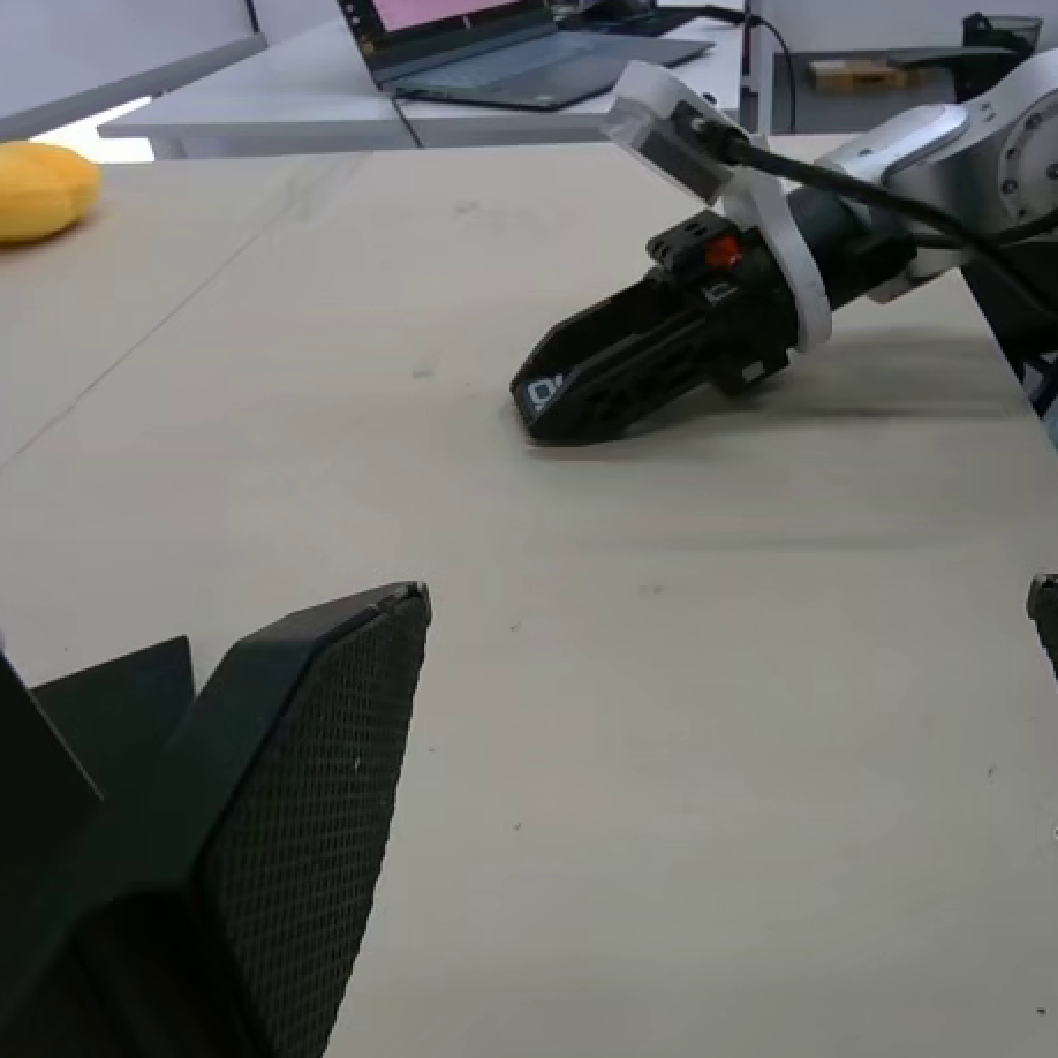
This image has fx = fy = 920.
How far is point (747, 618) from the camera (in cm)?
26.6
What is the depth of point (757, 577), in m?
0.28
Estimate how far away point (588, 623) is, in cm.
26.7
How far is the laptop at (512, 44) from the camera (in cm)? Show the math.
Actual span ≈ 37.7 cm
Endpoints: (358, 44), (711, 44)
Span in pixels = 711 - 358 = 353 px
Depth = focal length · actual span / span in pixels = 920 · 37.7 / 353 = 98.3 cm
